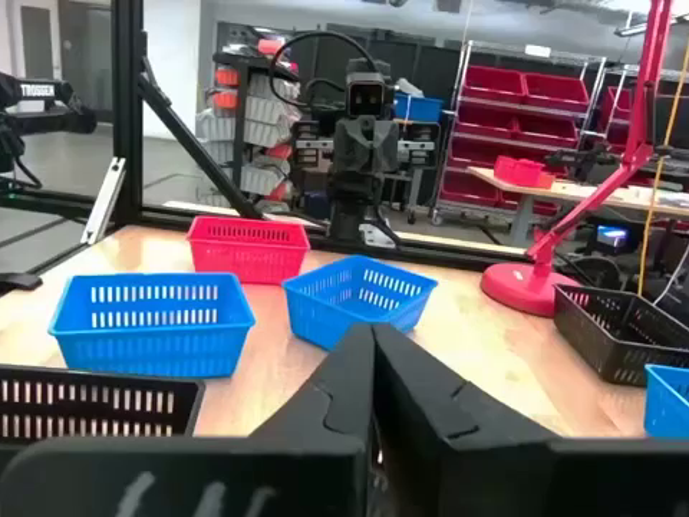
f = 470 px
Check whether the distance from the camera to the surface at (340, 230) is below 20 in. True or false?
false
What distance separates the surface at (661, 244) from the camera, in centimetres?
356.1 cm
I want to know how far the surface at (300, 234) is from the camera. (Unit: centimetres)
64.0 cm
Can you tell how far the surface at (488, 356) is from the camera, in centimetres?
50.0 cm
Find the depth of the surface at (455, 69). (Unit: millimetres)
3936 mm
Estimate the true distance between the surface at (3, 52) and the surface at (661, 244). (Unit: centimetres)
621.2 cm
